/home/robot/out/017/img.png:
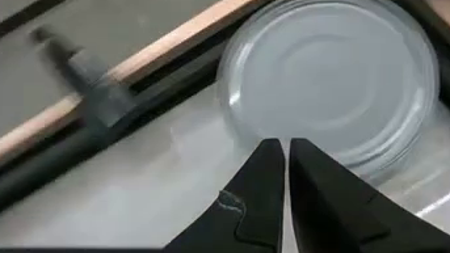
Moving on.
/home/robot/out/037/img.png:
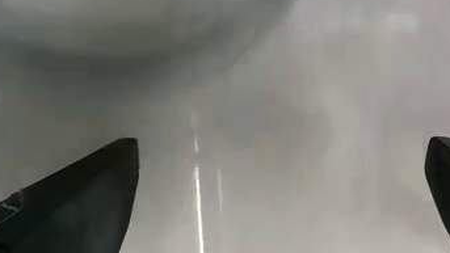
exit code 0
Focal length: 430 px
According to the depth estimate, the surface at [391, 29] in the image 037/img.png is 13.8 centimetres from the camera.
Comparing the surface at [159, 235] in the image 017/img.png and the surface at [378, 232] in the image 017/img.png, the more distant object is the surface at [159, 235] in the image 017/img.png.
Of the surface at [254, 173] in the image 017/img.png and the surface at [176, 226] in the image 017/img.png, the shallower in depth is the surface at [254, 173] in the image 017/img.png.
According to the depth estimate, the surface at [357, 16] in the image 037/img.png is 13.4 centimetres from the camera.
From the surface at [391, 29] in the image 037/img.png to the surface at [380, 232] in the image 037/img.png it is 7.0 centimetres.
